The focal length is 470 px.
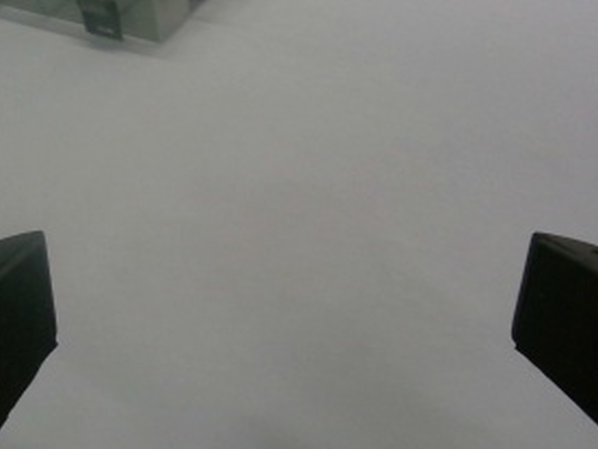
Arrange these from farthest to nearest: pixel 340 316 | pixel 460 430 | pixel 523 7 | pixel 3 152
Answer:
pixel 523 7, pixel 3 152, pixel 340 316, pixel 460 430

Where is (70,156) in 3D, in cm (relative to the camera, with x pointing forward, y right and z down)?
(23.0, -11.9, -3.6)

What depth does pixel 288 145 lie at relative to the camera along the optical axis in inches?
9.38

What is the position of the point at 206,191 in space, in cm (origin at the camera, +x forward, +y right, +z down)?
(22.0, -4.5, -1.6)

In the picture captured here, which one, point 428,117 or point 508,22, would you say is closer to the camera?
point 428,117

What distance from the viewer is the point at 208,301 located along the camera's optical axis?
0.19m

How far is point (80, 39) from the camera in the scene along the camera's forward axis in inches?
11.43

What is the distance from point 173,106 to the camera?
25.4cm

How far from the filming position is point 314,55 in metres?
0.28

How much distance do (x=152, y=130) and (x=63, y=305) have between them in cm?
10.5

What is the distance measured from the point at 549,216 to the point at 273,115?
0.14 metres

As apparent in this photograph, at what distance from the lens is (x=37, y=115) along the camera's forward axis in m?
0.25

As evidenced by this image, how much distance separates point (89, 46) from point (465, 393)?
0.928 ft

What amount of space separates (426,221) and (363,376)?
76 millimetres

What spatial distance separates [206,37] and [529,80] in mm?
189

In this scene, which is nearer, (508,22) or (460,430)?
(460,430)

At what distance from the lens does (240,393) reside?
16.6cm

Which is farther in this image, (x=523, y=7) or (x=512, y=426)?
(x=523, y=7)

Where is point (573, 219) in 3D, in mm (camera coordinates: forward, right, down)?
(218, 116, -2)

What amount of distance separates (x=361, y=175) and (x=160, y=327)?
11.5cm

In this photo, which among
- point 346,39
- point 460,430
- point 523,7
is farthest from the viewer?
point 523,7

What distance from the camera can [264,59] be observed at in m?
0.28

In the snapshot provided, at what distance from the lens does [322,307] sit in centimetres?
18.7
